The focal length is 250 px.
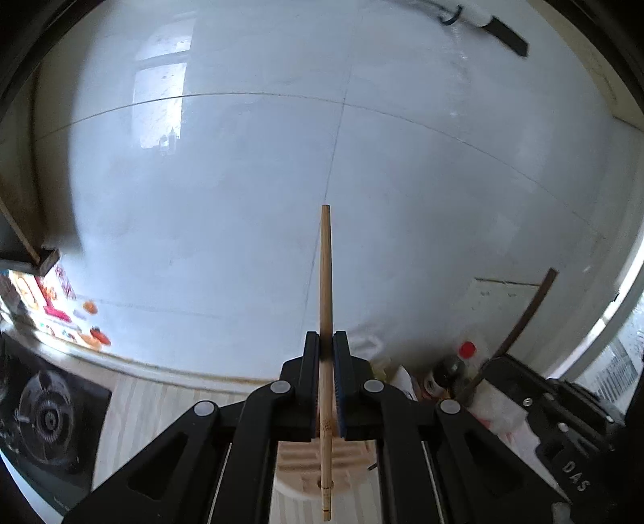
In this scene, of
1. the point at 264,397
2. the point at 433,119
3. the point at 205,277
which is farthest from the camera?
the point at 205,277

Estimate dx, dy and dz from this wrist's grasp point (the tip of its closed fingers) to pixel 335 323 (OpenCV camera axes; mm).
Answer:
(17, 40, 236)

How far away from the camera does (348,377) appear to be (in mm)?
84

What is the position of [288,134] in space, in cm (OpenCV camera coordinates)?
(-3.4, -12.7, 20.2)

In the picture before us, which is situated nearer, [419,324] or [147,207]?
[147,207]

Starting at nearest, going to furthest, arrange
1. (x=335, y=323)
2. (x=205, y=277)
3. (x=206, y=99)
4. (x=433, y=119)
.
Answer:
1. (x=206, y=99)
2. (x=433, y=119)
3. (x=205, y=277)
4. (x=335, y=323)

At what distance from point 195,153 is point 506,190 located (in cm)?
37.7

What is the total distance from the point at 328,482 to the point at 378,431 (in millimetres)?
91

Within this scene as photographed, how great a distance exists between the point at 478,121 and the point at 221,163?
0.278 m

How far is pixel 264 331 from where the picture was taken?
0.363 metres

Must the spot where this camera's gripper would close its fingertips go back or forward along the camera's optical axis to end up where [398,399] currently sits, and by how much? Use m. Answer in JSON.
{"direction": "back", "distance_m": 0.061}

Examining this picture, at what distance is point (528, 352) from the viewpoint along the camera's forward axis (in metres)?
0.449

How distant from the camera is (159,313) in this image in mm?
320

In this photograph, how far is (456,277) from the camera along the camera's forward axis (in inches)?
13.33

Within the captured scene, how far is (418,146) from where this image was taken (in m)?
0.218

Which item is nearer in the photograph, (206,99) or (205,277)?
(206,99)

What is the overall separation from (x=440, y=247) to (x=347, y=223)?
0.135 meters

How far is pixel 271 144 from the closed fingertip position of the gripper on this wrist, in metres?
0.179

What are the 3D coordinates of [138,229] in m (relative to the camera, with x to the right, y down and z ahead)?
(-0.226, -0.052, 0.234)

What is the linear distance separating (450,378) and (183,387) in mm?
544

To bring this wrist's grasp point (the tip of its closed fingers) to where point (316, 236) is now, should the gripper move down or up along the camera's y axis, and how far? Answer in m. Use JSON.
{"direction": "up", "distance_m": 0.076}

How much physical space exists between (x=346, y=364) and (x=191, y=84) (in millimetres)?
253

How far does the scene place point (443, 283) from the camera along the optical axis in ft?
1.124

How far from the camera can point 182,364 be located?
40.6 cm

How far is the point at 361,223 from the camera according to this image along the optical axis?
0.886 feet

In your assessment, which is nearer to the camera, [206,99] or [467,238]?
[206,99]

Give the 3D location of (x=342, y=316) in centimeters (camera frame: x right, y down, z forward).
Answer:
(2.6, 6.3, 35.8)
